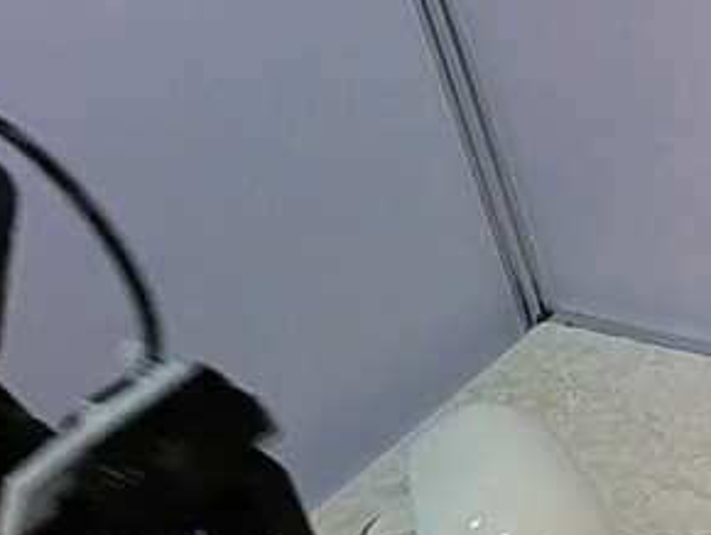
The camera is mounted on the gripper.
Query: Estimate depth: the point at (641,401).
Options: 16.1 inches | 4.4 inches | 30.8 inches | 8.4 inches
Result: 30.8 inches
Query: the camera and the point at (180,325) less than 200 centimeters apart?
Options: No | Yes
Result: Yes
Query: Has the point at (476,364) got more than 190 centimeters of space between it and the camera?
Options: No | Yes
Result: No
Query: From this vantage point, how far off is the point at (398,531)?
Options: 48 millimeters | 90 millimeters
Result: 90 millimeters
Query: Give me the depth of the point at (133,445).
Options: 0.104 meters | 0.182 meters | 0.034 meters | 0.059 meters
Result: 0.182 meters
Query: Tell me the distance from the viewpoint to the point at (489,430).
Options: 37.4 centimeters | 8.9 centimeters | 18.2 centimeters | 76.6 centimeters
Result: 8.9 centimeters
